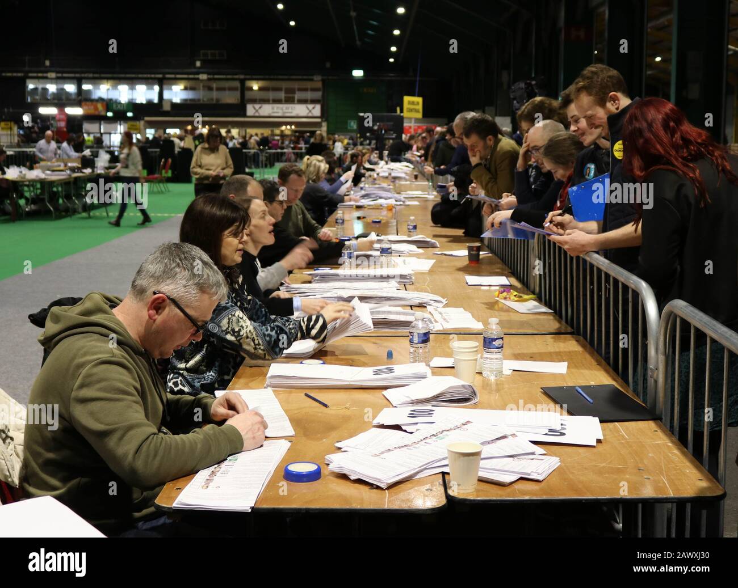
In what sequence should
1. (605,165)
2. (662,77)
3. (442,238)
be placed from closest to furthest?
1. (605,165)
2. (442,238)
3. (662,77)

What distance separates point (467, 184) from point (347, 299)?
3.96m

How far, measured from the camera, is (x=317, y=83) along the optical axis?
40906mm

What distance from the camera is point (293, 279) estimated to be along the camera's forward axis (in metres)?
4.63

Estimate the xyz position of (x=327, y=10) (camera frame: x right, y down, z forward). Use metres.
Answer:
(-1.50, -10.24, 29.08)

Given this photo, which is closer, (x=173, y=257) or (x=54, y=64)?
(x=173, y=257)

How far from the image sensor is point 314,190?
28.0ft

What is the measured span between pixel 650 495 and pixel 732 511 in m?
1.83

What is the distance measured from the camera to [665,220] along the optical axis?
2.61 meters

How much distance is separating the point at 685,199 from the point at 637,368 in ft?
2.47

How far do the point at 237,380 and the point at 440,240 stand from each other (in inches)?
155

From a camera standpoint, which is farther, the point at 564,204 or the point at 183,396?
the point at 564,204

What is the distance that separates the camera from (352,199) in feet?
32.6

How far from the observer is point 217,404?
2.51 meters

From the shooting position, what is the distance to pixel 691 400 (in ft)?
7.84

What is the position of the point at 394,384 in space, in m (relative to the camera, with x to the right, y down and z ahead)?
(0.08, 0.30, 2.70)

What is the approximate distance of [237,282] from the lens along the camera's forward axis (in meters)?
3.24

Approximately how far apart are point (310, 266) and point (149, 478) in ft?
11.0

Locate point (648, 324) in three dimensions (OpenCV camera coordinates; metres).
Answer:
(0.90, 0.10, 2.61)

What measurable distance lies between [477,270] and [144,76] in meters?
38.9

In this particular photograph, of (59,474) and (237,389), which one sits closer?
(59,474)

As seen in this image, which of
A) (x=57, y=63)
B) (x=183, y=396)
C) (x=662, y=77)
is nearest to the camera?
(x=183, y=396)

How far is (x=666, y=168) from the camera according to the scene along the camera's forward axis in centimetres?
262
